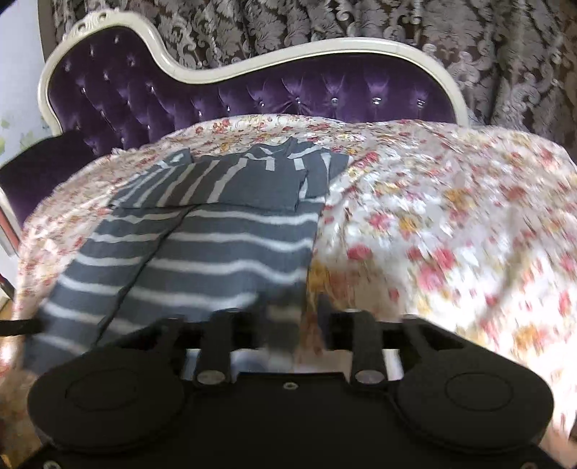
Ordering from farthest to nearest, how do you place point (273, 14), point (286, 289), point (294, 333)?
point (273, 14) → point (286, 289) → point (294, 333)

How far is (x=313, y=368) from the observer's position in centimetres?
16.5

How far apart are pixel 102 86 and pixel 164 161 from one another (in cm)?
49.2

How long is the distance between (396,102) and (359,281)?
488 mm

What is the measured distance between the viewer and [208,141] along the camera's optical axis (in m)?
0.568

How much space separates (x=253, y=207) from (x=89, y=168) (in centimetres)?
68.5

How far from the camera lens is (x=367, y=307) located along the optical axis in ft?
0.667

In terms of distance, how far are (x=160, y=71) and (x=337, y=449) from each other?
90.6 cm

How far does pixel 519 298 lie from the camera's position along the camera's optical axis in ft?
0.575

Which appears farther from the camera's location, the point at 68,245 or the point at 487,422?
the point at 68,245

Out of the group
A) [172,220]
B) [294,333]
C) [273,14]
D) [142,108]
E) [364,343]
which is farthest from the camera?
[142,108]

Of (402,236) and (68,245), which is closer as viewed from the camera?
(402,236)

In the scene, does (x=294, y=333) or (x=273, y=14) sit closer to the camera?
(x=294, y=333)

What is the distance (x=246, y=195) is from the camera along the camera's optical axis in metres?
0.315

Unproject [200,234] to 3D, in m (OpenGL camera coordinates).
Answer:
(-0.098, 0.002, -0.276)

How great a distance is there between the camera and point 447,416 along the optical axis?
1.51 inches

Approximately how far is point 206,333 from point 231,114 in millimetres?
688

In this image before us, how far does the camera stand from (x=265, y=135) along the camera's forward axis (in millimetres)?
537

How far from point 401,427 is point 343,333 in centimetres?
5.1

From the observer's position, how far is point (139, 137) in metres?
0.722

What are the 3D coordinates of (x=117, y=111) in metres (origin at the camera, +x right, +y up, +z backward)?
(-0.562, 0.402, -0.662)

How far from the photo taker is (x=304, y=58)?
21.29 inches

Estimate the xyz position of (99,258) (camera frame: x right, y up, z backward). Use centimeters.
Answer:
(-24.8, -2.8, -28.2)
